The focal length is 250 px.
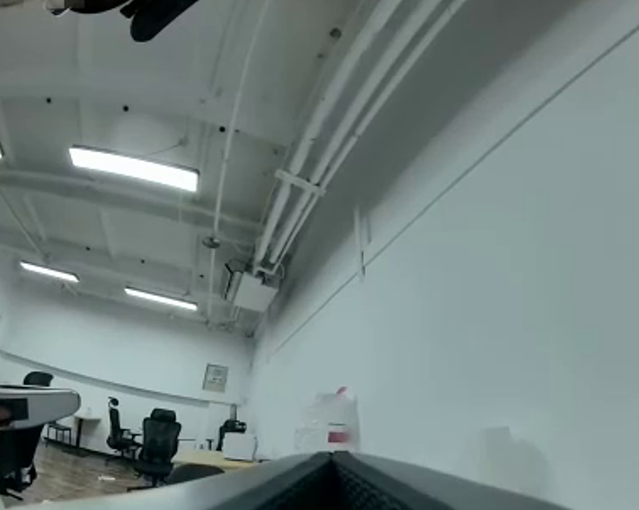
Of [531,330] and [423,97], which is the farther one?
[423,97]

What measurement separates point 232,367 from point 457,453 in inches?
208.41

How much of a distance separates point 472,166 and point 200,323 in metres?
5.60

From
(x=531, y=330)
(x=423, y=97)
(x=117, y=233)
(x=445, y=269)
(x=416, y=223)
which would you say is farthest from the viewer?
(x=117, y=233)

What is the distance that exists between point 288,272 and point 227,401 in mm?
3199

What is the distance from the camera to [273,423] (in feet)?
8.38

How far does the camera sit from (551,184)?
0.67 m

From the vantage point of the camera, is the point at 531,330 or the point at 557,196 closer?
the point at 531,330

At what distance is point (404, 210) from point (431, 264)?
1.516 ft

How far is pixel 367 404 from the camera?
114.1 cm

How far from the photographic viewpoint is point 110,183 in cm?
290.8

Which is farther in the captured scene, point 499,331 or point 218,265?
point 218,265

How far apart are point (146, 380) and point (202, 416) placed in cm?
133.9

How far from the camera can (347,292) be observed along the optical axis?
1833mm

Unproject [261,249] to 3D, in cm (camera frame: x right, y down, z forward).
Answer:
(-60.5, -7.1, 268.4)

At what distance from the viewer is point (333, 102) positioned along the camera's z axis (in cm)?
148.4

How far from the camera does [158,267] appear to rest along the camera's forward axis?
13.874 feet

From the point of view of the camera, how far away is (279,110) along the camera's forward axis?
7.979 feet

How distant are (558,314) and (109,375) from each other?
6219 millimetres

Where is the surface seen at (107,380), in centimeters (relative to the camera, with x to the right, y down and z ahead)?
(-422.7, 217.9, 379.6)

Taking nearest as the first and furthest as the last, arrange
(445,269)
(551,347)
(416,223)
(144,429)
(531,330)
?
(551,347)
(531,330)
(445,269)
(416,223)
(144,429)

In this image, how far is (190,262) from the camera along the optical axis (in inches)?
160.69

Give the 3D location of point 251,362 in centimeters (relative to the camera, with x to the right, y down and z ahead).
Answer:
(-155.8, 232.0, 523.1)
